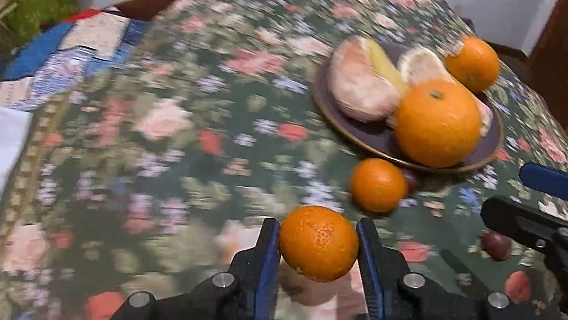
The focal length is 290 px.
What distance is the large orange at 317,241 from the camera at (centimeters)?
Roughly 10.3 cm
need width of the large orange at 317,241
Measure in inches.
Roughly 1.3 in
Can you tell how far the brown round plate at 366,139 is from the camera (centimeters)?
Roughly 22.1 cm
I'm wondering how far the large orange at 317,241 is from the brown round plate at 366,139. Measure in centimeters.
Roughly 13.2 cm
